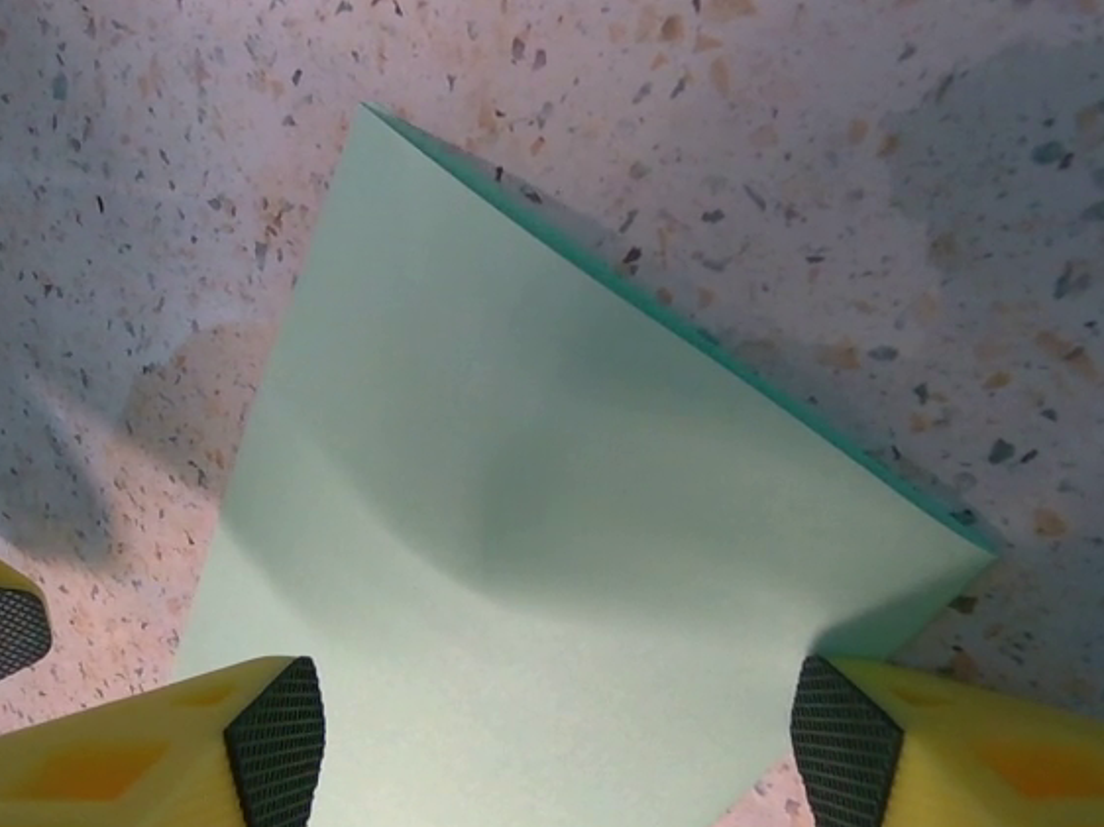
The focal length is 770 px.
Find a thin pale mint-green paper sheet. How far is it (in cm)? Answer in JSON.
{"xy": [556, 552], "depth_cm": 10.5}
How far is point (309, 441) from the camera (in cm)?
12.5
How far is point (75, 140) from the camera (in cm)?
13.6
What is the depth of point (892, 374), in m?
0.080
